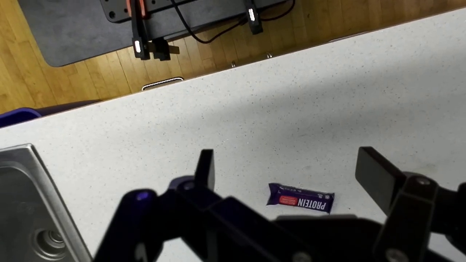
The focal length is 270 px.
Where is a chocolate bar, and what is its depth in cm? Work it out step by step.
Position in the image: (288, 195)
Edges: (270, 193), (332, 202)
Span in pixels = sqrt((332 - 270)**2 + (202 - 193)**2) = 63 px
Physical span ~ 13.2 cm
Distance from the camera = focal length * physical span / span in pixels = 270 * 13.2 / 63 = 56.6 cm
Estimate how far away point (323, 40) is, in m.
1.30
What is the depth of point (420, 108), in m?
0.50
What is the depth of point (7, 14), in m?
1.31
